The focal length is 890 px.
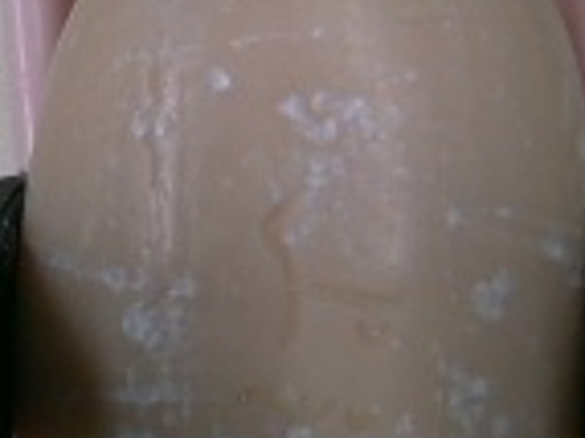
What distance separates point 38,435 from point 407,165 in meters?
0.04

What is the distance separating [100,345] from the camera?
7.2 centimetres

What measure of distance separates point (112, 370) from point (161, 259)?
0.01 metres

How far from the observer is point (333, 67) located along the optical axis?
0.07 metres

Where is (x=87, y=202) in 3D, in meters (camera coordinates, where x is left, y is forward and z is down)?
(0.017, 0.072, -0.001)

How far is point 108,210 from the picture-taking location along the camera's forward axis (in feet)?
0.23

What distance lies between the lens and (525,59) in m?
0.07

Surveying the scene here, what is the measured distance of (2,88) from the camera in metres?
0.15

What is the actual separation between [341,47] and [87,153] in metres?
0.02

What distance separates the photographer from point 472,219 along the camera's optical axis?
7.1cm

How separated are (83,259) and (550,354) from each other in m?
0.04

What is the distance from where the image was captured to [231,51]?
0.07 meters

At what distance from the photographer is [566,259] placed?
7.8 cm

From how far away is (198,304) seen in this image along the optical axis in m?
0.07

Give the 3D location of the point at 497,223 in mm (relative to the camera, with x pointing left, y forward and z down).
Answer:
(-16, 72, 0)

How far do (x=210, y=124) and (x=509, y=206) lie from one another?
0.02 meters

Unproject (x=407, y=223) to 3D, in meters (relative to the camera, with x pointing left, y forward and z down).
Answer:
(-0.008, 0.069, 0.000)
